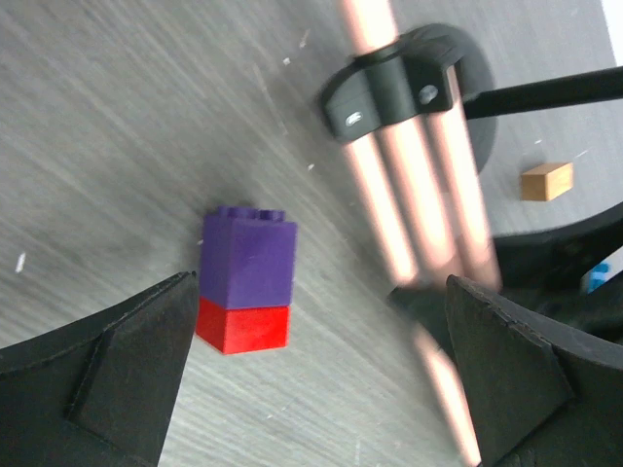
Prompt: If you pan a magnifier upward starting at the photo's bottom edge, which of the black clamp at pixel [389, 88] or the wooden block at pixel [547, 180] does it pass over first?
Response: the wooden block

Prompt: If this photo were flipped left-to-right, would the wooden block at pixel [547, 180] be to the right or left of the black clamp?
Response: left

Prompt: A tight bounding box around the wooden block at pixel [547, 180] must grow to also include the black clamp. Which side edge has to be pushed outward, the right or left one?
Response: left

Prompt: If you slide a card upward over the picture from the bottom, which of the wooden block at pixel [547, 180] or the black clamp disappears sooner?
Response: the wooden block

